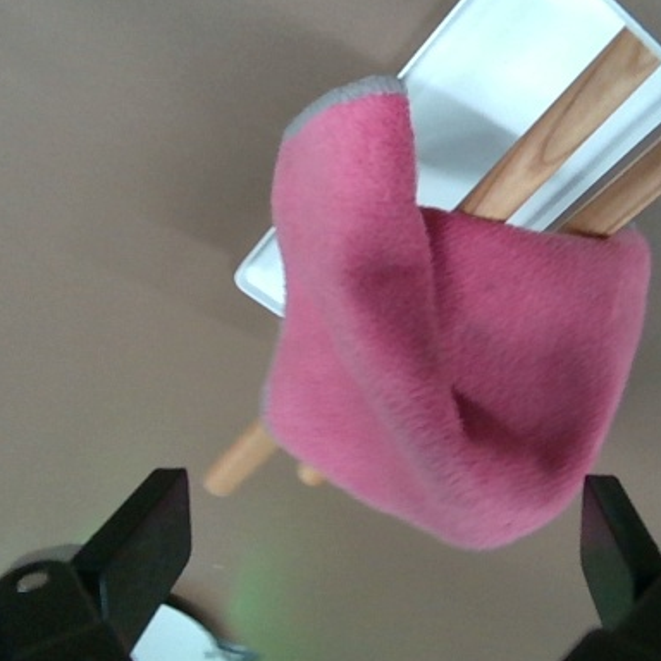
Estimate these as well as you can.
The fabric at (455,353): lateral and vertical shift needed to align the TCP?
a) 2cm right; 3cm down
b) 2cm right; 3cm up
-> b
How far away along the pointing direction is the fabric at (455,353) from the gripper fingertips?
a) 14cm
b) 4cm
c) 7cm
-> b
